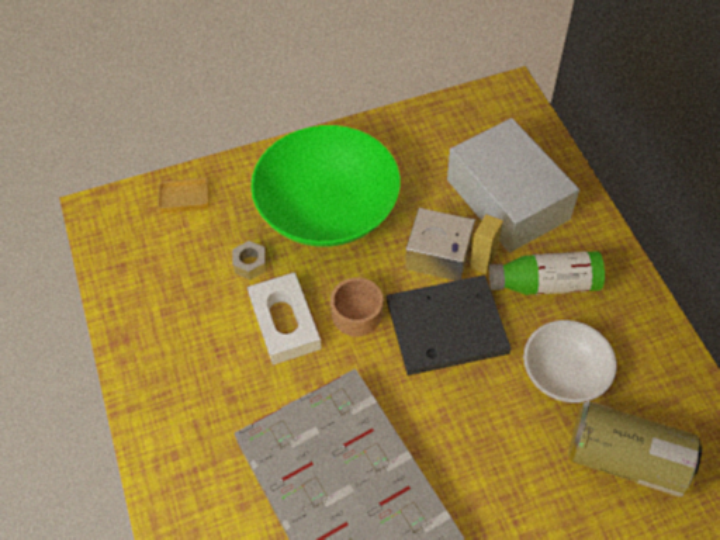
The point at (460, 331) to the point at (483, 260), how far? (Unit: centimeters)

9.5

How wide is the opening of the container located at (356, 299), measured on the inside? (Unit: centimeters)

5.3

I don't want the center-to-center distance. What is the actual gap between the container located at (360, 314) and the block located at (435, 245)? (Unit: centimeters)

5.6

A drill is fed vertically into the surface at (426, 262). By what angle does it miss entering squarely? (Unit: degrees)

90

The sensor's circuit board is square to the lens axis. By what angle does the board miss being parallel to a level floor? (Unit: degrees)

33

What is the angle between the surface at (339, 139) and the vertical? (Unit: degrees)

27

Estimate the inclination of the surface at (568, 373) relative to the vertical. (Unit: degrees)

90

